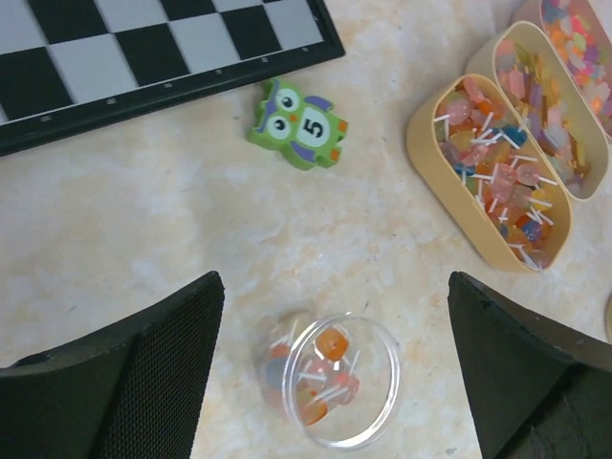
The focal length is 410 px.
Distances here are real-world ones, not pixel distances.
The distance from the spot at column 564, row 175 to the spot at column 69, row 286 is 46 centimetres.
The distance between the camera and the spot at column 69, row 286 comes out to 26 centimetres.
Between the spot at column 564, row 175 and the spot at column 5, row 110, the lens is nearest to the spot at column 5, row 110.
From where the picture was taken, the spot at column 98, row 109 is about 25 centimetres away.
In camera coordinates, the spot at column 132, row 244 has a depth of 27 centimetres.
The spot at column 106, row 44 lies at roughly 26 centimetres from the camera.
The spot at column 450, row 76 lies at roughly 40 centimetres from the camera.
